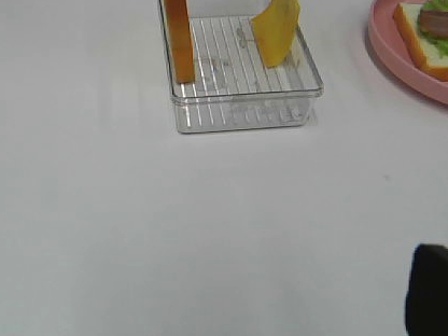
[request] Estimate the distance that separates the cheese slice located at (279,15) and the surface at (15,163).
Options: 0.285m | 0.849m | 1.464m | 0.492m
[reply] 0.285m
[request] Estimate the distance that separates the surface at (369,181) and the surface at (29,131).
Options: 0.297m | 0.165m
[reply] 0.297m
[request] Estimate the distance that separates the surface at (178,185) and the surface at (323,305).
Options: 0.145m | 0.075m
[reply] 0.145m
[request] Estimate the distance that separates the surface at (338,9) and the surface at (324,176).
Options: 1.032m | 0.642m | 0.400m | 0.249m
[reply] 0.249m
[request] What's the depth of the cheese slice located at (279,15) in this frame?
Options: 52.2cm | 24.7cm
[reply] 52.2cm
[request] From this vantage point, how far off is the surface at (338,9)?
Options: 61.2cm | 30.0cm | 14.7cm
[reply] 61.2cm
